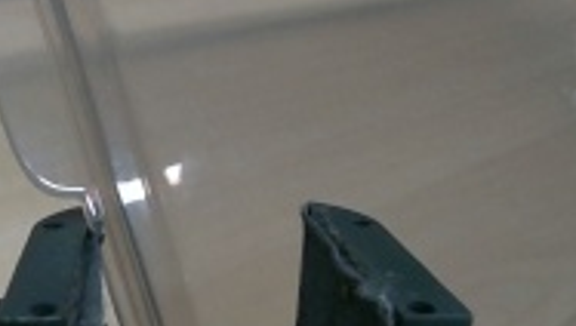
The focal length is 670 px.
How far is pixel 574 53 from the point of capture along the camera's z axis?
1.164ft

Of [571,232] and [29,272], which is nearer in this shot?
[29,272]

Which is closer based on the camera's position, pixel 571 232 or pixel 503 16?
pixel 571 232

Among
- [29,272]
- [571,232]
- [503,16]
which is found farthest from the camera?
[503,16]

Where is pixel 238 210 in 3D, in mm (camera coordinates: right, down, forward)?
(-15, 14, 195)

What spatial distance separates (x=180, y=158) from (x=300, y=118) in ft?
0.17

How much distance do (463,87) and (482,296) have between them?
95mm

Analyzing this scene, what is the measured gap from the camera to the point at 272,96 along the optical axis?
0.23m

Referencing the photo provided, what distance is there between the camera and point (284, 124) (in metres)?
0.22

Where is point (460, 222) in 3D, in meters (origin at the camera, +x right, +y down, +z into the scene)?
(0.056, 0.021, 0.240)

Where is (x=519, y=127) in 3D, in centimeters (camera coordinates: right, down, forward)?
(8.9, -1.3, 29.0)

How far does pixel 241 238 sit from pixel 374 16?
0.424 feet

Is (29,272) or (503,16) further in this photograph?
(503,16)

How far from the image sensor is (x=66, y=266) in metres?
0.08

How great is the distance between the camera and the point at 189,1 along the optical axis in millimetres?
233

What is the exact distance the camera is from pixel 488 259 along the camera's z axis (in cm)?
23.7

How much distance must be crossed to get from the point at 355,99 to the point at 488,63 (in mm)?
84

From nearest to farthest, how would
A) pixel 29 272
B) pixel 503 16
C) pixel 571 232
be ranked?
pixel 29 272 → pixel 571 232 → pixel 503 16

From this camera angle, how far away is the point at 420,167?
246 mm

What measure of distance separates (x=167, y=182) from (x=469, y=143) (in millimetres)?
128

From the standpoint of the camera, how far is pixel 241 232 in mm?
191

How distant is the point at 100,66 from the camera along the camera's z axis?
19.9cm

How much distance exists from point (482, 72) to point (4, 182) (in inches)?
8.14
